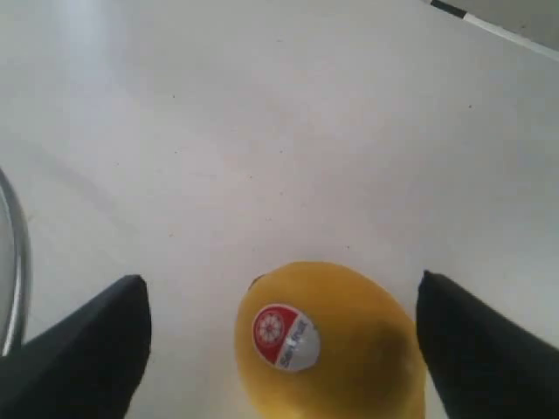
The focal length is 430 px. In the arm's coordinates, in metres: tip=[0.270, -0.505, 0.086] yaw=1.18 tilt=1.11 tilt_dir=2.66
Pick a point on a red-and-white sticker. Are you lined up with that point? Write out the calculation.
Red-and-white sticker: at (286, 338)
Going straight down, the gripper lands at: (277, 319)
Offset right in the picture ≈ 0.003 m
Offset up in the picture ≈ -0.005 m
Picture right, in the arm's axes = (cos(yaw), sin(yaw)) = (cos(1.18), sin(1.18)) = (0.381, 0.925)
Picture up, in the arm's axes = (-sin(yaw), cos(yaw)) = (-0.925, 0.381)
Move = offset right · picture right + offset up · picture up = 0.003 · (0.381, 0.925) + (-0.005) · (-0.925, 0.381) = (0.006, 0.001) m
Target = tip + move = (0.270, -0.505) + (0.006, 0.001) = (0.276, -0.504) m
Length of the move = √(0.006² + 0.001²) = 0.006 m
Lined up (within 0.02 m)? 0.006 < 0.02, so yes
